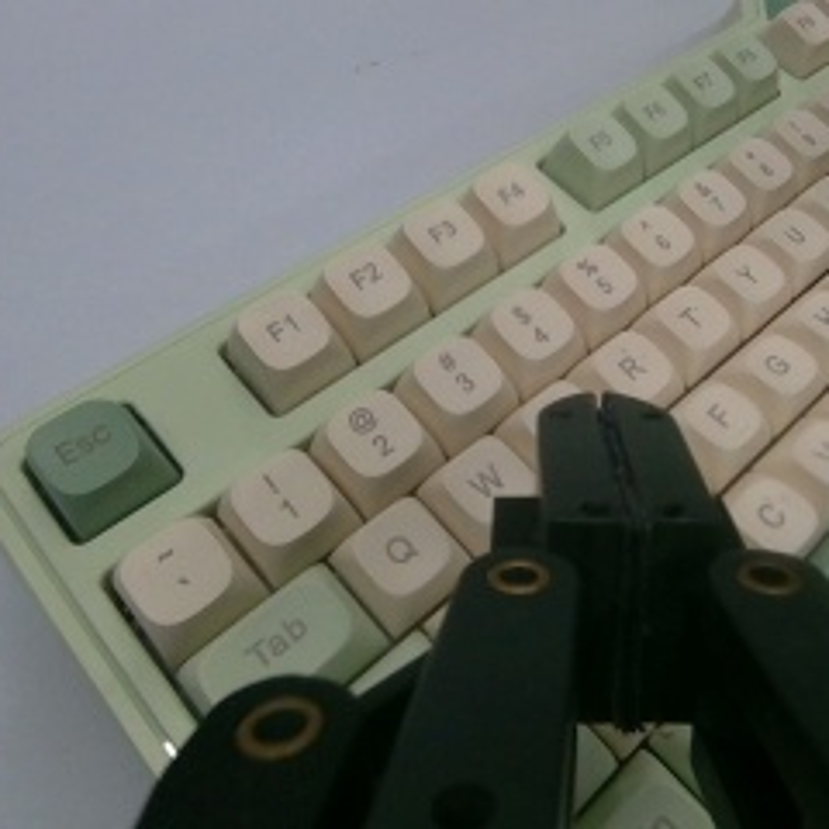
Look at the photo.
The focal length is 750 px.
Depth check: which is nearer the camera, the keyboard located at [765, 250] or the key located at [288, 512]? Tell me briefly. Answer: Pretty sure it's the key.
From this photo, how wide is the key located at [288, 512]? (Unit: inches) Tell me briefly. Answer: About 0.7 inches, judging by the image.
